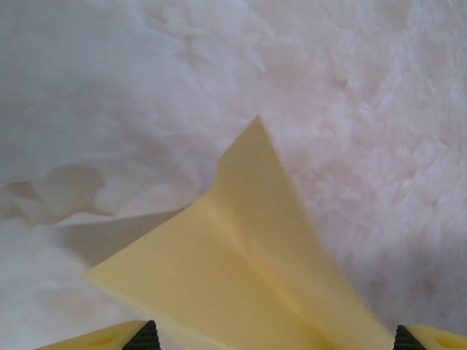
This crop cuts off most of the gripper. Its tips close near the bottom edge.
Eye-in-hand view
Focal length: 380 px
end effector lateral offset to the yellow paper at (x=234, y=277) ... 0.024 m to the left.
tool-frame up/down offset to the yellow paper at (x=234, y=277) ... 0.058 m down.
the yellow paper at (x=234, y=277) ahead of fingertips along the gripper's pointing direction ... 0.103 m.
